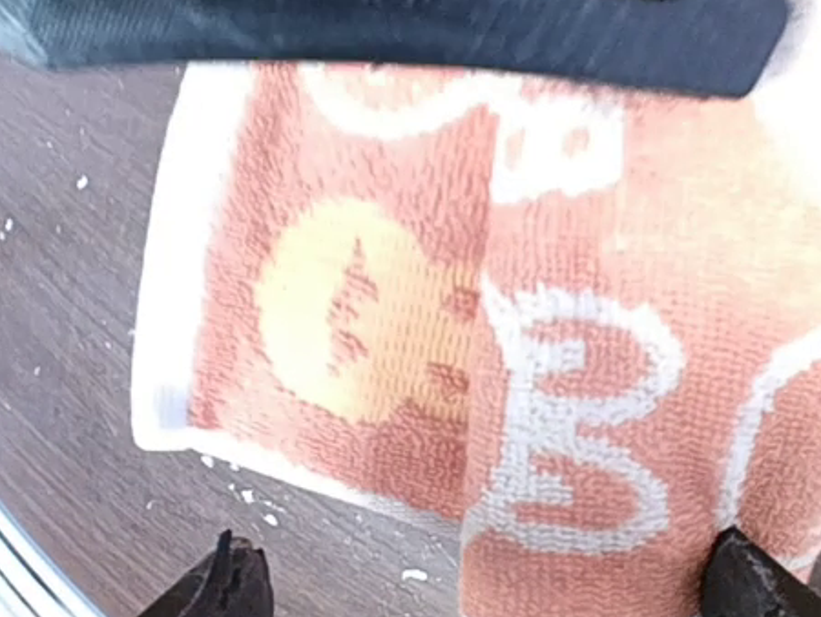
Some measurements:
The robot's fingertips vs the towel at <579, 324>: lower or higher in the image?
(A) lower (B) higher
A
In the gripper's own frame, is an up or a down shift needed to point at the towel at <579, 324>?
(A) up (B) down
A
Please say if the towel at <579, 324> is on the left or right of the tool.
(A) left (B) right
B
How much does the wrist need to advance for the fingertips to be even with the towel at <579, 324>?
8 millimetres
